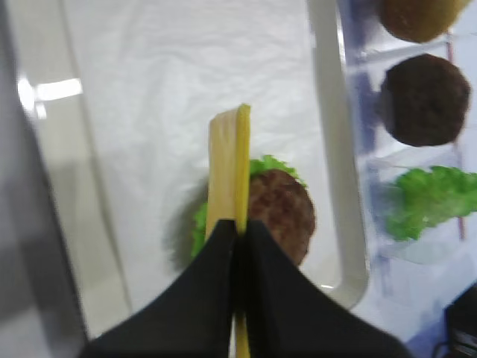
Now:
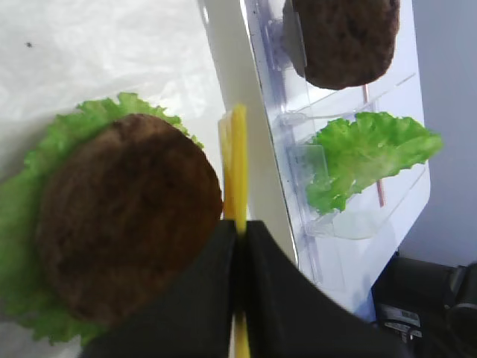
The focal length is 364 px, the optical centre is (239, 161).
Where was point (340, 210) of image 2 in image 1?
[414, 239]
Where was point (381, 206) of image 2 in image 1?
[460, 239]
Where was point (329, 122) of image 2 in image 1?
[409, 170]
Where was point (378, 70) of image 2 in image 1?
[450, 138]
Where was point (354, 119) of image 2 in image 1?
[429, 170]
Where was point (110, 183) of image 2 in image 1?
[256, 208]
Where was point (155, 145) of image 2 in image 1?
[280, 188]
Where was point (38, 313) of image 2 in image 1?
hidden
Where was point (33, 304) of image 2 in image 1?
hidden
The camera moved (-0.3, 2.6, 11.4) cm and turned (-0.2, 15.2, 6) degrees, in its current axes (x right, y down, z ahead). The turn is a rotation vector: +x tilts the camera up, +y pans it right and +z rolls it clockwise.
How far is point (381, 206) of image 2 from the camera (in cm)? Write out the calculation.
Same point in image 1: (460, 239)
Lens distortion: small
Corrected for the turn = (460, 239) rotated by (0.2, -15.2, -6) degrees = (350, 213)
Shift in x = 350 - 381 = -31 px
Pixels from centre = 350 - 239 = 111 px
Depth = (focal length × move right - pixels from centre × move ahead) / shift = (364 × (-0.3) - 111 × 11.4) / (-31) = (-109.2 - 1265.4) / (-31) = -1374.6 / (-31) = 44.3 cm
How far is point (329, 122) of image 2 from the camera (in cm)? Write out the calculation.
Same point in image 1: (409, 170)
Lens distortion: small
Corrected for the turn = (409, 170) rotated by (0.2, -15.2, -6) degrees = (302, 156)
Shift in y = 156 - 122 = 34 px
Pixels from centre = 156 - 161 = -5 px
Depth = (focal length × move down - pixels from centre × move ahead) / shift = (364 × 2.6 - (-5) × 11.4) / 34 = (946.4 - (-57)) / 34 = 1003.4 / 34 = 29.5 cm
